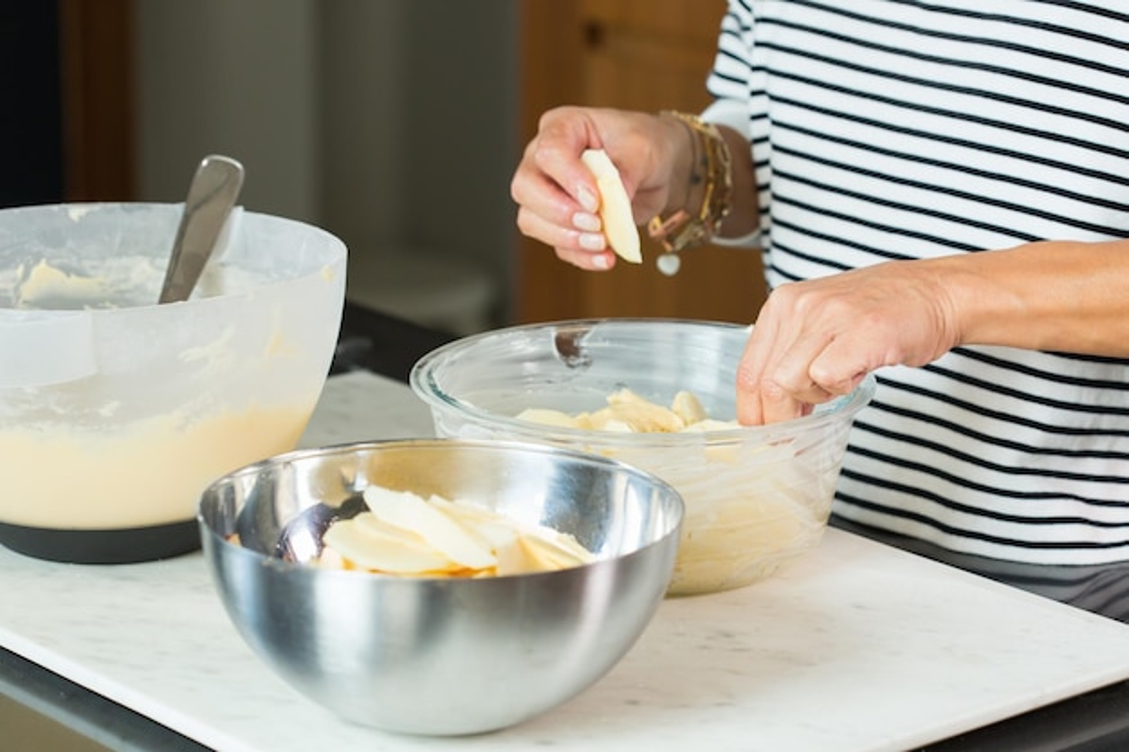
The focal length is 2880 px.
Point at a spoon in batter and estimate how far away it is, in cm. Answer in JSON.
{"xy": [201, 224], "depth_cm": 150.4}
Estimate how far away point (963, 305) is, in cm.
140.0
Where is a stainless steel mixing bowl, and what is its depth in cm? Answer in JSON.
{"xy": [437, 617], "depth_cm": 115.0}
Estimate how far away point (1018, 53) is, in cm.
157.9
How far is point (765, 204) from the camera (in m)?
1.769
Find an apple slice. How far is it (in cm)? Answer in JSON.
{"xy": [430, 525], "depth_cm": 122.0}
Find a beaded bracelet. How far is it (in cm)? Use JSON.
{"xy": [711, 197], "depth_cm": 172.2}
